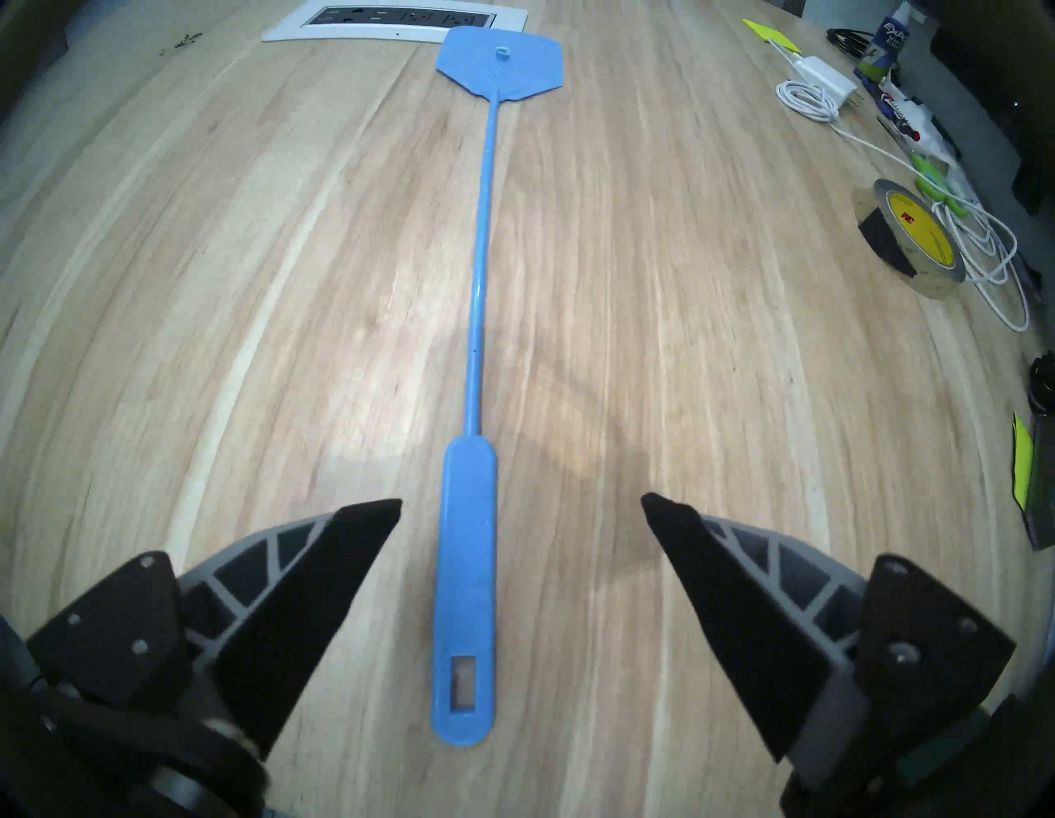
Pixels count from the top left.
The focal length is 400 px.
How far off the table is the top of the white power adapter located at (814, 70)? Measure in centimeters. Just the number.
2.8

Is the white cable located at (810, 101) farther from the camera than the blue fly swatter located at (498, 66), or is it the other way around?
white cable

